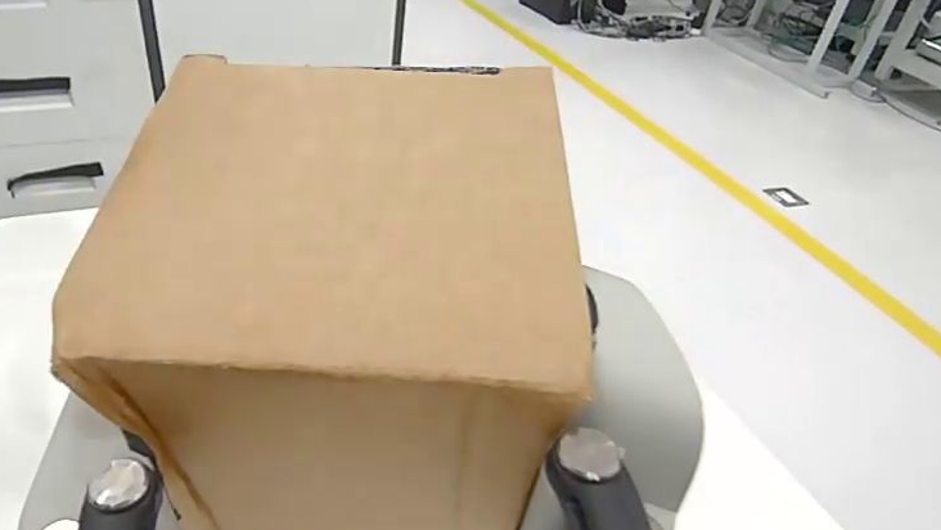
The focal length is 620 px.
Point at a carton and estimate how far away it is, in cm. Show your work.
Pixel: (325, 230)
Edge pixels: (53, 305), (590, 322)
Span in the image = sqrt((590 - 53)**2 + (322 - 305)**2) = 537 px
Actual span ~ 8.0 cm
Depth = focal length * actual span / span in the image = 620 * 8.0 / 537 = 9.2 cm
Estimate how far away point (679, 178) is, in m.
2.244
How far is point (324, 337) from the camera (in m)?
0.089
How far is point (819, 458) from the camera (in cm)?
131.2
